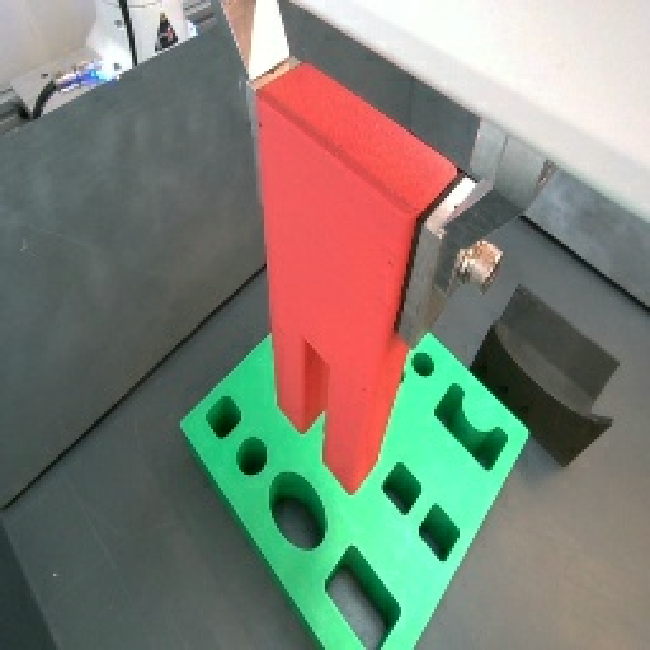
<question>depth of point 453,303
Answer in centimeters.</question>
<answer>~49.2 cm.</answer>
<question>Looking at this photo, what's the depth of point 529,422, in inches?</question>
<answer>~16.2 in.</answer>
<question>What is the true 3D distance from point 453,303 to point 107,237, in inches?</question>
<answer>~15.2 in.</answer>
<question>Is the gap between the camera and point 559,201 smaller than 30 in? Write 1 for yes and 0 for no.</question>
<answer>1</answer>
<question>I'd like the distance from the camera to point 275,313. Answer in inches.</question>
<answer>~7.6 in.</answer>
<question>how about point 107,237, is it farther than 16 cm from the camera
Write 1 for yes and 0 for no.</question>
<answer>1</answer>
